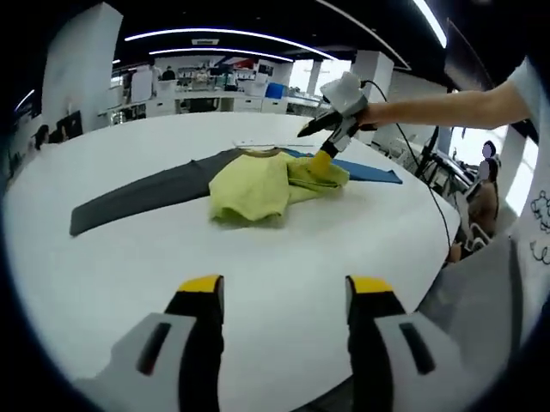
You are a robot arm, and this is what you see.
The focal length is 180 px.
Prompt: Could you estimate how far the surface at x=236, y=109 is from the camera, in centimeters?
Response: 218.0 centimeters.

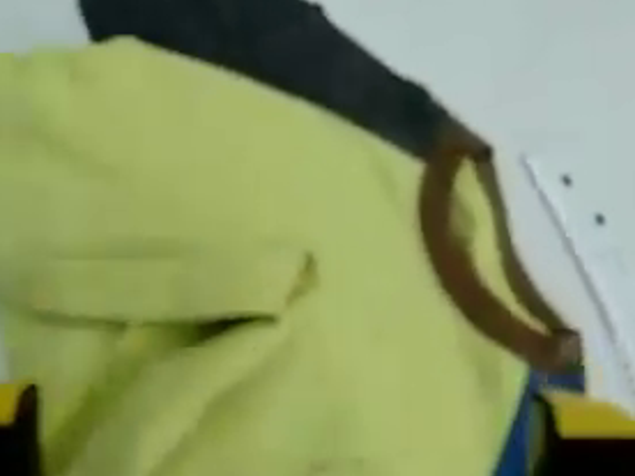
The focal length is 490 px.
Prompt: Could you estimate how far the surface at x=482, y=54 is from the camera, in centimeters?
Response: 33.6 centimeters.

